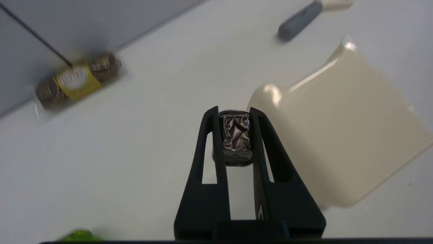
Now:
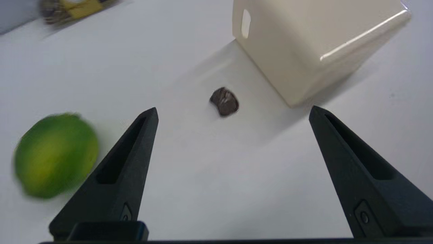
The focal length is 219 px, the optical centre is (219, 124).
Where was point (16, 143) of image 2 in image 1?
out of view
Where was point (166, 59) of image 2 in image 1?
[174, 145]
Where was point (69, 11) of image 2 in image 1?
[68, 94]
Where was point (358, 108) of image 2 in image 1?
[373, 198]
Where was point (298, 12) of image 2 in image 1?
[318, 137]
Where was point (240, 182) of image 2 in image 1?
out of view
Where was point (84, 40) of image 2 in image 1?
[85, 124]
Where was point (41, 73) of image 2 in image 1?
[42, 165]
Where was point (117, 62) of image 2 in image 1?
[121, 150]
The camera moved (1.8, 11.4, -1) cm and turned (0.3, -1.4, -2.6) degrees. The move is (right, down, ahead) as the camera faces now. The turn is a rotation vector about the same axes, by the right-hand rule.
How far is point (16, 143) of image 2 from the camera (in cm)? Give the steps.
In image 1: out of view, so can't triangulate
Depth ≈ 26.3 cm
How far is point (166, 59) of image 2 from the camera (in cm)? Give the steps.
In image 1: (174, 145)
Lens distortion: small
With the camera's turn undone = (174, 145) rotated by (-0.3, 1.4, 2.6) degrees = (179, 144)
Disparity in y = 144 - 59 = 85 px
Pixels from centre = 144 - 124 = 20 px
Depth = (focal length · move down - pixels from centre · move ahead) / disparity = (219 · 11.4 - 20 · (-1)) / 85 = (2496.6 - (-20)) / 85 = 2516.6 / 85 = 29.6 cm
